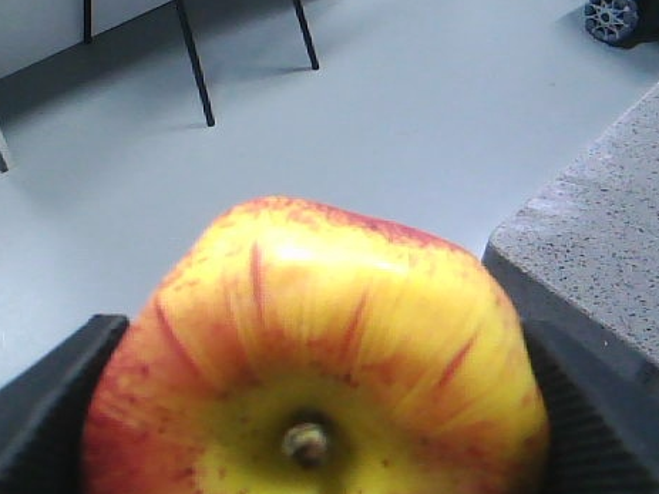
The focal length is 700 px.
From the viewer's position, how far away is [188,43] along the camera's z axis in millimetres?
1626

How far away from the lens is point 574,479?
8.7 centimetres

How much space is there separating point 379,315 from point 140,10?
83.56 inches

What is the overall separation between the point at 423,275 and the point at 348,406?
0.065 feet

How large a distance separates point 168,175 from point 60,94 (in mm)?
425

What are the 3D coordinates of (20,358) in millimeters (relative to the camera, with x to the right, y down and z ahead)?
(-572, 205, 1332)

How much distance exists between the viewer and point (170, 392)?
0.092 meters

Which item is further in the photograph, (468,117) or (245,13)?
(245,13)

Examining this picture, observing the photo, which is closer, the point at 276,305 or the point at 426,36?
the point at 276,305

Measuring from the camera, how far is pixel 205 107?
1.715 m

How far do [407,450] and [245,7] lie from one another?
2117mm

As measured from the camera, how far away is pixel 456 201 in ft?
5.254

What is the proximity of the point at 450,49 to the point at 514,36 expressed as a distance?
0.657ft

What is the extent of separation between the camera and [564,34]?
78.78 inches

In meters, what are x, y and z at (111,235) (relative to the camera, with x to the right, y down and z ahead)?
(-0.468, -0.025, 1.519)

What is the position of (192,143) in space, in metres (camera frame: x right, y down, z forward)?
(-0.332, -0.253, 1.697)

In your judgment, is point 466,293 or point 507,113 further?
point 507,113

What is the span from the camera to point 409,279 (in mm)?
93

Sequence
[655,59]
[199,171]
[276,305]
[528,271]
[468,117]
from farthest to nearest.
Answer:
1. [655,59]
2. [468,117]
3. [199,171]
4. [528,271]
5. [276,305]

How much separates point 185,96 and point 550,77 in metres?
0.976

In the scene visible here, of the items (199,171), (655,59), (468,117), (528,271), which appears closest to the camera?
(528,271)

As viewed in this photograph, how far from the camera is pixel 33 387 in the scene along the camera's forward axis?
3.52 inches

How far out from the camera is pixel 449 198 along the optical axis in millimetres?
1607
